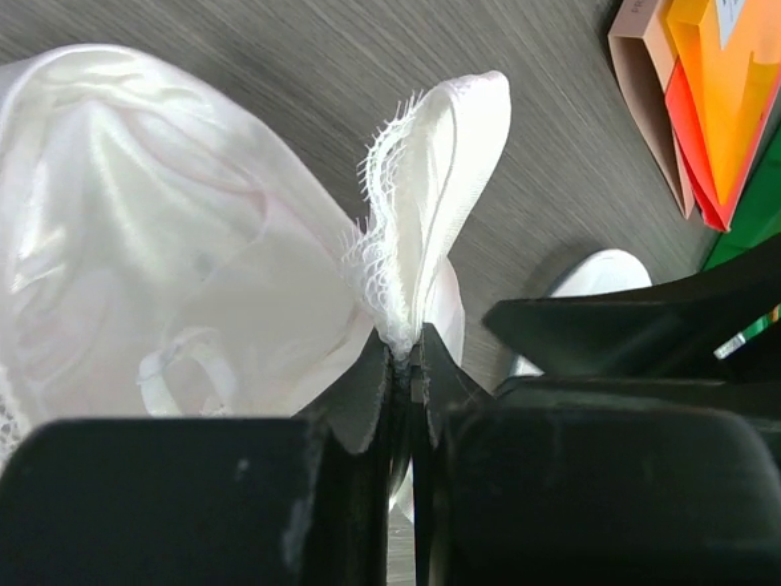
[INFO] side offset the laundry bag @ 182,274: 79 millimetres to the left.
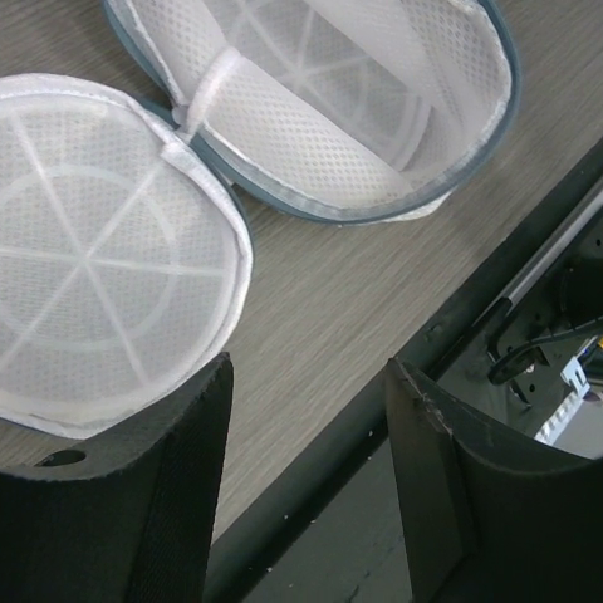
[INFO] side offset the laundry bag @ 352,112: 23 millimetres to the right.
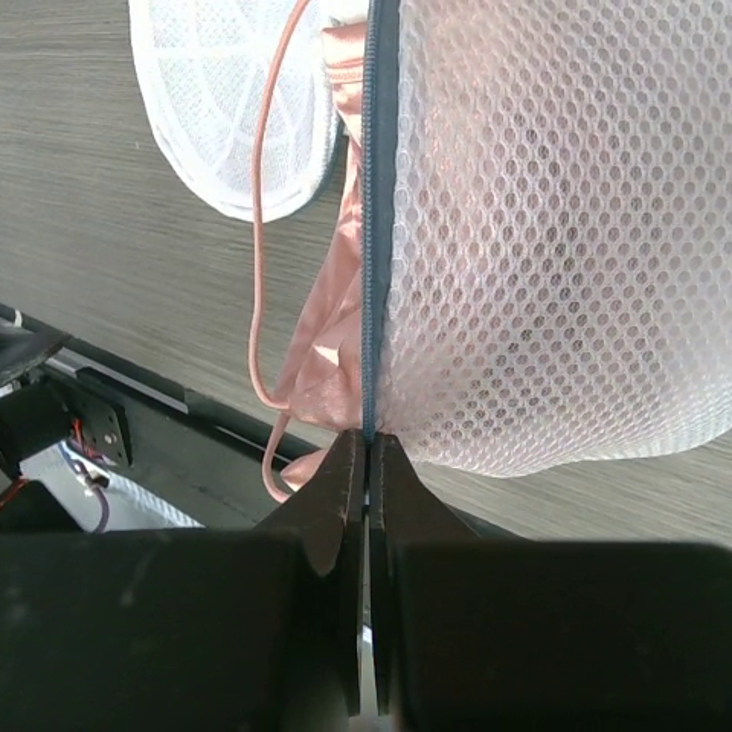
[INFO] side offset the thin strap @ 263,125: 55 millimetres to the left.
